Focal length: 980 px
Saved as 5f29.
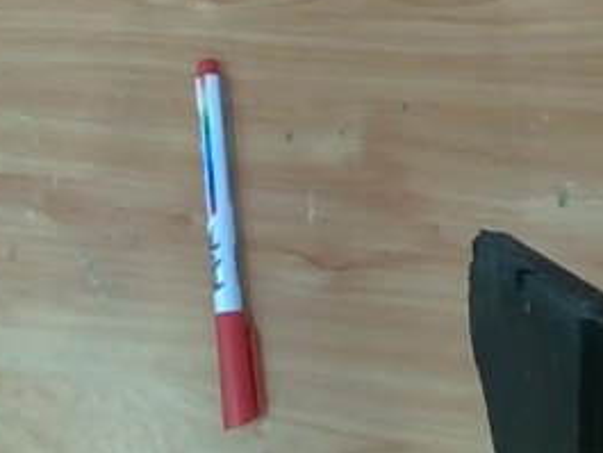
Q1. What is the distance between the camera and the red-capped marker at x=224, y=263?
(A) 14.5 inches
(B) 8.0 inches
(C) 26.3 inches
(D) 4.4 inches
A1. (A) 14.5 inches

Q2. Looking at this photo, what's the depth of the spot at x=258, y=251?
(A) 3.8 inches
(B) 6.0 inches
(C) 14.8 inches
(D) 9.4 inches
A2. (C) 14.8 inches

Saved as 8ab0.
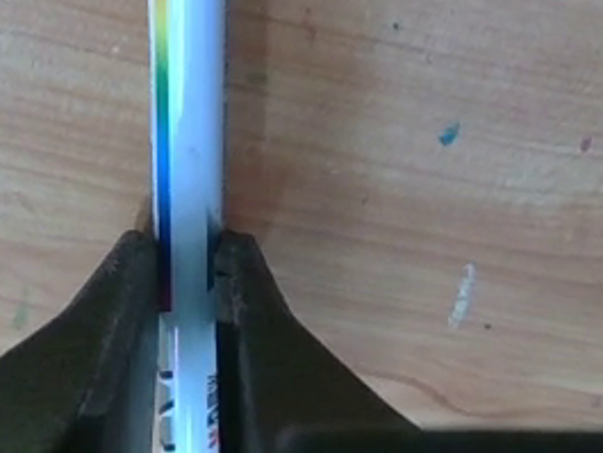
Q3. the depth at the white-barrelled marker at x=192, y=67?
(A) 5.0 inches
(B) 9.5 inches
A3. (A) 5.0 inches

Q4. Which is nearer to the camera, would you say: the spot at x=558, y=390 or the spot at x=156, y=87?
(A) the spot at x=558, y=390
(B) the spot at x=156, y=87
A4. (B) the spot at x=156, y=87

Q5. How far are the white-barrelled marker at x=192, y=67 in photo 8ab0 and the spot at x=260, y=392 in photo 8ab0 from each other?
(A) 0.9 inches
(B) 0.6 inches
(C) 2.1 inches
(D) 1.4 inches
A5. (C) 2.1 inches

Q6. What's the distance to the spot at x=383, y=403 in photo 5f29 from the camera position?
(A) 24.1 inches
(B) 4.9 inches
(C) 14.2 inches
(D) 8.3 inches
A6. (C) 14.2 inches

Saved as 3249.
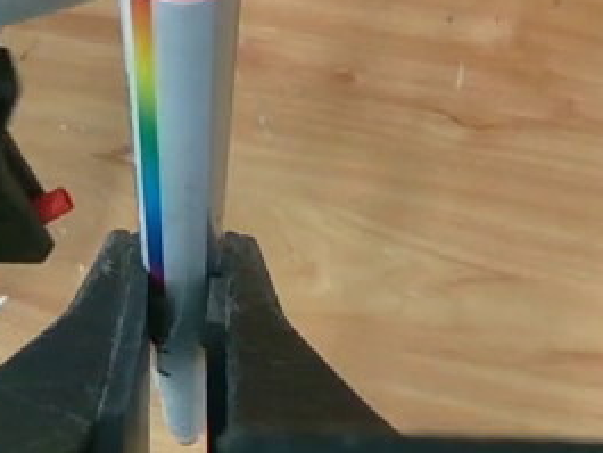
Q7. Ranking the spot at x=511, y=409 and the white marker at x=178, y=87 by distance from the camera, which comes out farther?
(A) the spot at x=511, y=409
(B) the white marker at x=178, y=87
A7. (A) the spot at x=511, y=409

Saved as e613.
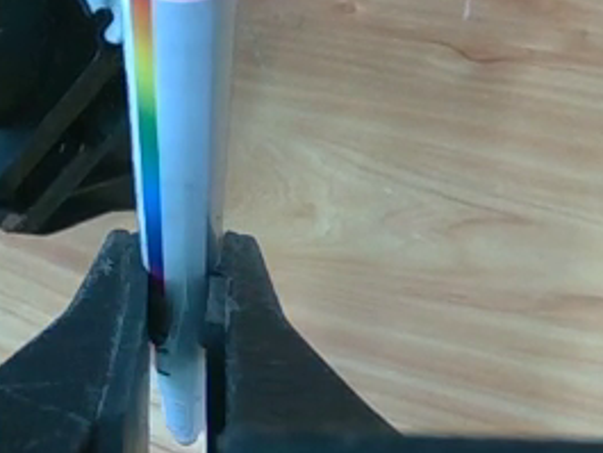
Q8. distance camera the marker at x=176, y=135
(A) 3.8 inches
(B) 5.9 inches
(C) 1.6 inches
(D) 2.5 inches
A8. (A) 3.8 inches

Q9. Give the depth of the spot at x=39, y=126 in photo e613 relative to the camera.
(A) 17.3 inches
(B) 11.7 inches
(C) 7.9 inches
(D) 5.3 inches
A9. (B) 11.7 inches

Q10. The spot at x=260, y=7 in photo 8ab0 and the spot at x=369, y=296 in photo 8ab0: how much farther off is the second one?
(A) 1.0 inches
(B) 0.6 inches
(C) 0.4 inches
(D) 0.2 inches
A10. (A) 1.0 inches

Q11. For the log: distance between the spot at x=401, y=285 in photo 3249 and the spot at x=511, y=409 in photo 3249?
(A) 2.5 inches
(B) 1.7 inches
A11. (A) 2.5 inches

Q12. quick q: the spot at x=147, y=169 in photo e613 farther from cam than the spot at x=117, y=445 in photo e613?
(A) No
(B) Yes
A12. (B) Yes

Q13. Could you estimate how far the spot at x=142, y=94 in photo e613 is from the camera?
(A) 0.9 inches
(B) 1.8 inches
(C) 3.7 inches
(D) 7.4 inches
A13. (C) 3.7 inches

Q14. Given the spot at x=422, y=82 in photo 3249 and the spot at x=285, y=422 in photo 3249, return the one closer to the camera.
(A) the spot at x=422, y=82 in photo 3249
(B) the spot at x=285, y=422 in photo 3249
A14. (B) the spot at x=285, y=422 in photo 3249

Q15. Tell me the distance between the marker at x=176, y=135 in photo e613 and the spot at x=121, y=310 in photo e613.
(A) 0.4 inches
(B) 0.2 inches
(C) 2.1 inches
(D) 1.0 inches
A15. (D) 1.0 inches

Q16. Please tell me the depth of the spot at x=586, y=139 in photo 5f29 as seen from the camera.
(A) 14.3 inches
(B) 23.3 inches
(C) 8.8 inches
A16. (A) 14.3 inches

